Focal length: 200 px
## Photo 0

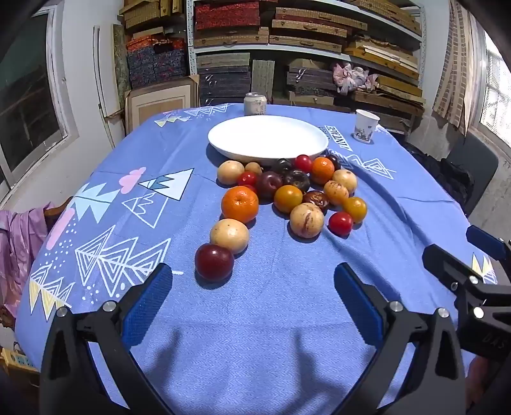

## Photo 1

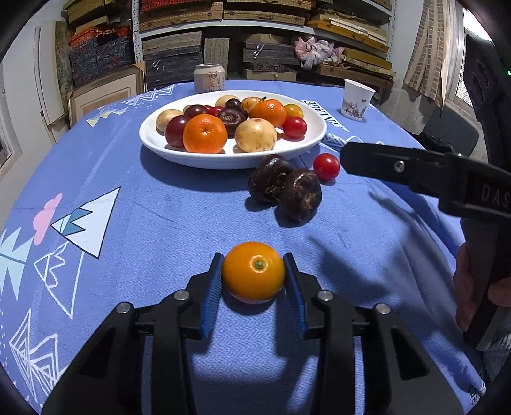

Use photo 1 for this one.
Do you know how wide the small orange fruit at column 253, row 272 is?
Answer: 3.5 cm
